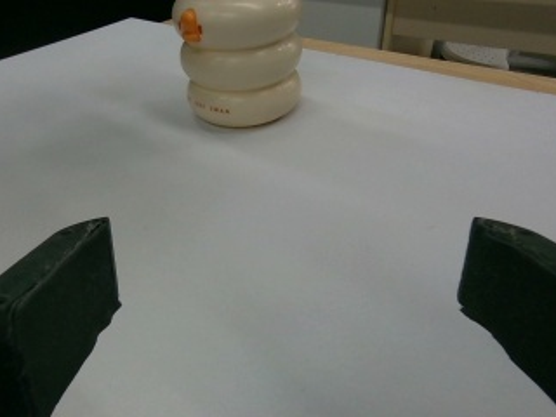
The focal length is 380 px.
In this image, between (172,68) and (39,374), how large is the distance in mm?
437

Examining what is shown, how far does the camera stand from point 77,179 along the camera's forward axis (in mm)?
274

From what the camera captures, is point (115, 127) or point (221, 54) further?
point (115, 127)

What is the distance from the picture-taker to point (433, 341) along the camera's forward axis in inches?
6.72

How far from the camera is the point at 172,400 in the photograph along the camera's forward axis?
152 mm

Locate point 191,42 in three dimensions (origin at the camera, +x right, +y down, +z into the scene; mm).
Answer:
(-64, -123, 276)

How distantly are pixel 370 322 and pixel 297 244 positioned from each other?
0.06 meters

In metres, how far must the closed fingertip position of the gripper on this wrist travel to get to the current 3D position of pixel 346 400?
0.08

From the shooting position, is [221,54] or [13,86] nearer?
[221,54]

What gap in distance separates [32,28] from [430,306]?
88.1 centimetres

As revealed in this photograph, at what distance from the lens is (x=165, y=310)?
0.18 metres

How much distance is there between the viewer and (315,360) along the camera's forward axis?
0.541 feet

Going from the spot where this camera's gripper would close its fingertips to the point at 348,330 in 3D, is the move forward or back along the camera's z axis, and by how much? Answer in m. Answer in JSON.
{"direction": "forward", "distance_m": 0.062}

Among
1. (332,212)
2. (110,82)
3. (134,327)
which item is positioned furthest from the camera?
(110,82)

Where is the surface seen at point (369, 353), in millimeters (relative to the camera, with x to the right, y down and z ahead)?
(39, 63, 167)

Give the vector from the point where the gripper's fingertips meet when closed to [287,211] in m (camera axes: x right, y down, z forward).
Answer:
(0.004, -0.005, 0.127)

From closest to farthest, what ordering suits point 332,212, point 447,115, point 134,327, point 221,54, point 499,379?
point 499,379, point 134,327, point 332,212, point 221,54, point 447,115

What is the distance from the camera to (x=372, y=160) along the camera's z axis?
0.28 m

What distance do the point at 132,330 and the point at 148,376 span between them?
26 millimetres

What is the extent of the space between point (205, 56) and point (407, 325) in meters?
0.23

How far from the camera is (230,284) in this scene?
19.7cm

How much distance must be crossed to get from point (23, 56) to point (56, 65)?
0.09 m

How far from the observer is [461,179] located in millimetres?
258

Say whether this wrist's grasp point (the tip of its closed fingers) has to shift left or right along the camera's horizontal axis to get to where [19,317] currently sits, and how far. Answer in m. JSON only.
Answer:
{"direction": "left", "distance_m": 0.040}

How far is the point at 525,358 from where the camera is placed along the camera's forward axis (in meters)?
0.08

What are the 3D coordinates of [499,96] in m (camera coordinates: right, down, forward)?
(0.197, -0.100, 0.349)

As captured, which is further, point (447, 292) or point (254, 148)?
point (254, 148)
